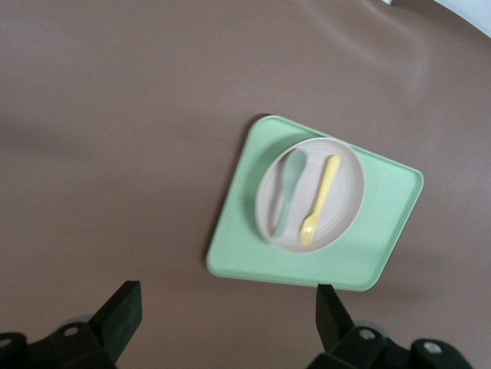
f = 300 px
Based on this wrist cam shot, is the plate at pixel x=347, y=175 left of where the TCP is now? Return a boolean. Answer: false
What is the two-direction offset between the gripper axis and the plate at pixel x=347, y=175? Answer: The gripper should go 175 millimetres right and 53 millimetres up.
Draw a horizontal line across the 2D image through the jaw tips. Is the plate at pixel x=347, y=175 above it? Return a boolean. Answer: True.
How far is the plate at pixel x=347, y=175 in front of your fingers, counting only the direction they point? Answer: 334 millimetres or so.
